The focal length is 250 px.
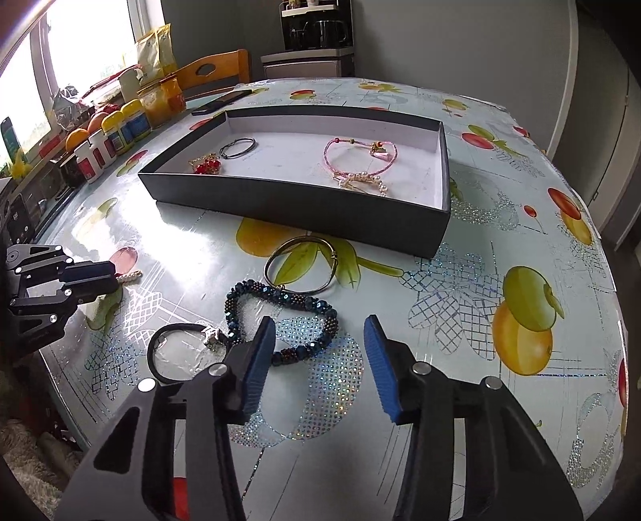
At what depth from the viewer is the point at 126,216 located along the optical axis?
22.8cm

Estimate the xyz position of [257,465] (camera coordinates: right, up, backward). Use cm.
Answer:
(-2.9, -9.8, -8.7)

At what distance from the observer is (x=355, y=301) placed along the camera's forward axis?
140 millimetres

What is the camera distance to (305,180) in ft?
0.707

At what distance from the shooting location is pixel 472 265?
0.482ft

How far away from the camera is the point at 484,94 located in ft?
2.899

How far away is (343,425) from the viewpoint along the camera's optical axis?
9.9cm

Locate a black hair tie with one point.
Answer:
(176, 352)

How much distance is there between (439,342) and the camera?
4.69 inches

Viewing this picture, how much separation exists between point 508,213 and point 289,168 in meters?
0.218

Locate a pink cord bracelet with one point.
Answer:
(360, 156)

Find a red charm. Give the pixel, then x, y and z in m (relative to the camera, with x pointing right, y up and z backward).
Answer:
(206, 164), at (-0.121, 0.107, -0.234)

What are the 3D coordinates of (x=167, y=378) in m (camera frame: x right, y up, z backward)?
(-0.090, -0.069, -0.115)

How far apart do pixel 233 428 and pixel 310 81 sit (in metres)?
0.718

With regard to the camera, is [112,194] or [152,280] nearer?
[152,280]

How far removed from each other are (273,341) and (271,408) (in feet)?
0.118

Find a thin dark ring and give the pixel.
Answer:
[236, 148]

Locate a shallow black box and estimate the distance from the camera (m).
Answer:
[297,196], 0.154 m

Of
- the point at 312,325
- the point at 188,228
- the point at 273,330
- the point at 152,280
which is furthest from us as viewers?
the point at 188,228

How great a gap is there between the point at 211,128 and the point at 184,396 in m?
0.334

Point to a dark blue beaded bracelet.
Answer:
[280, 309]

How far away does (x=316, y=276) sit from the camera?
0.154 metres

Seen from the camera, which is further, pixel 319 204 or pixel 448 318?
pixel 319 204
